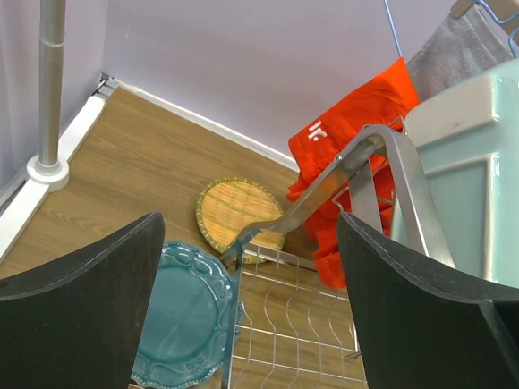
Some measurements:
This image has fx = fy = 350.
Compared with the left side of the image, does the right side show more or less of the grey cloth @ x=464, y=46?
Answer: more
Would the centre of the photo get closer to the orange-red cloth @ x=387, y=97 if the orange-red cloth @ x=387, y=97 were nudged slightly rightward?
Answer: no
